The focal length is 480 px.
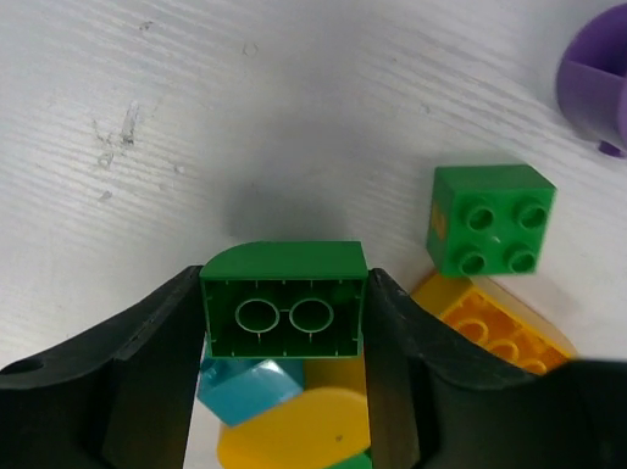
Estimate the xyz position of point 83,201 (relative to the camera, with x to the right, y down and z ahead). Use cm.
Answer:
(-7.6, -1.1, 15.3)

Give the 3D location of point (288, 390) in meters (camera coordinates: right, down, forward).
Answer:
(-0.008, 0.052, 0.159)

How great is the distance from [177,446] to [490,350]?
109 mm

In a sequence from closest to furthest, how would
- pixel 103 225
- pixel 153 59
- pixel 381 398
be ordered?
pixel 381 398 → pixel 153 59 → pixel 103 225

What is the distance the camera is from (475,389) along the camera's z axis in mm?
54

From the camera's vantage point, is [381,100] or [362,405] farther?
[362,405]

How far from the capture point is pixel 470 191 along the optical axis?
0.14m

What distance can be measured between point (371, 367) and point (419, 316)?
2.6 cm

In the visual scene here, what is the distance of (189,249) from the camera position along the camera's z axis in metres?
0.17

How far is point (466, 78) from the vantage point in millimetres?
142

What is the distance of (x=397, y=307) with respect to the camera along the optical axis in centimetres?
10.9

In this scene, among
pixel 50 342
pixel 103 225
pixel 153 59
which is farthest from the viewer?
pixel 50 342

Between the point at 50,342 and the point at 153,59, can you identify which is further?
the point at 50,342

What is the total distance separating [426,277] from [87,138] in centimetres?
12.4

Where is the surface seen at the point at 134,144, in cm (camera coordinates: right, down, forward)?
(-5.5, -2.8, 14.5)

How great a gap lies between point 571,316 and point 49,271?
0.20 metres

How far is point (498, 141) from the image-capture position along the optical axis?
6.01 inches

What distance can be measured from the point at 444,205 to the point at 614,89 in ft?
0.17

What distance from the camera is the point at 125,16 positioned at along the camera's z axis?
0.417 ft

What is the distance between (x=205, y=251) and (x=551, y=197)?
112 millimetres

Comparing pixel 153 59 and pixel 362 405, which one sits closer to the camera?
pixel 153 59

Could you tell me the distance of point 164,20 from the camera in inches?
5.05

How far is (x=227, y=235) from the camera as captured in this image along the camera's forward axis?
0.16 m
